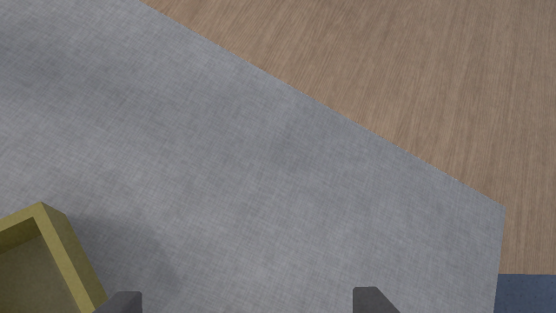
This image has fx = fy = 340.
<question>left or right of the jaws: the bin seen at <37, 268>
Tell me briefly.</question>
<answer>In this image, the bin seen at <37, 268> sits on the gripper's left.</answer>
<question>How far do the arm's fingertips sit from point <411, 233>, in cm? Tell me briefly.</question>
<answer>The distance separating point <411, 233> from the fingertips is 28 cm.</answer>
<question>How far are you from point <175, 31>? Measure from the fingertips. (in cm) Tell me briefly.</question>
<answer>Measured at the fingertips, my distance to point <175, 31> is 31 cm.</answer>
